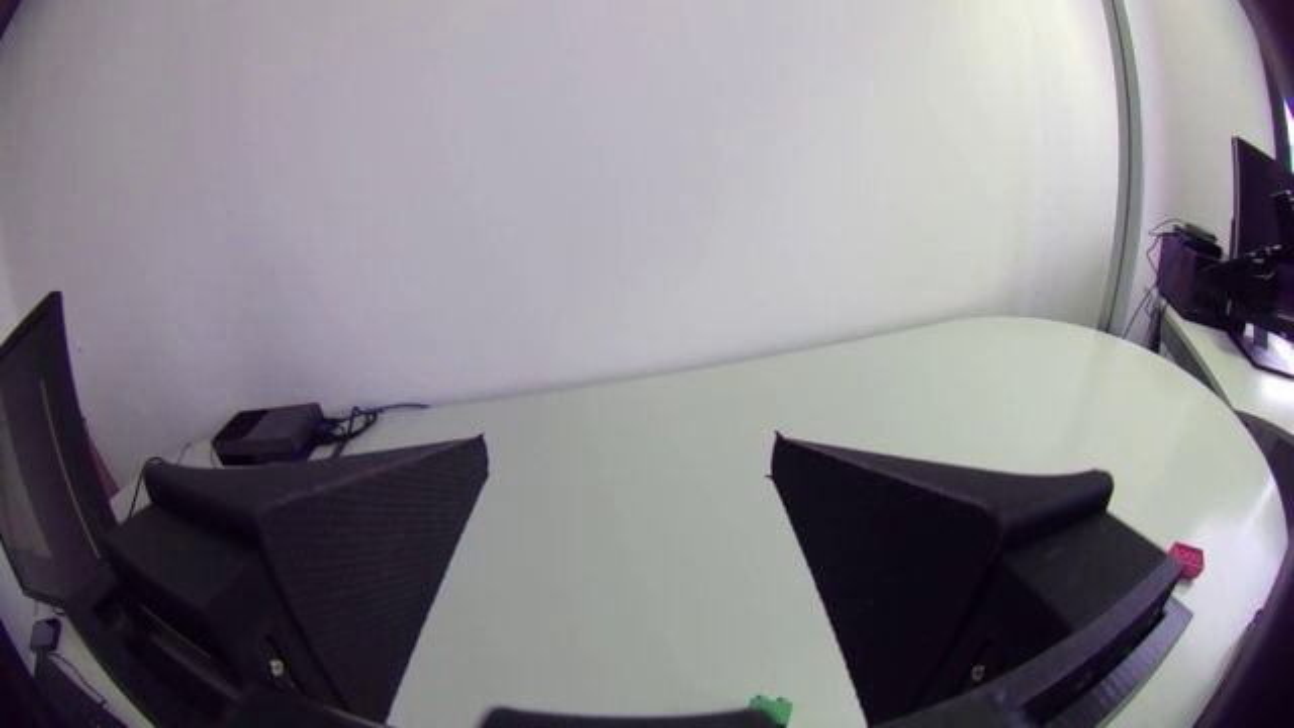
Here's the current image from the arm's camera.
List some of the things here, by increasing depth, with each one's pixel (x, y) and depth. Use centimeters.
- black box: [265, 435], 59.1 cm
- black cable: [340, 431], 67.0 cm

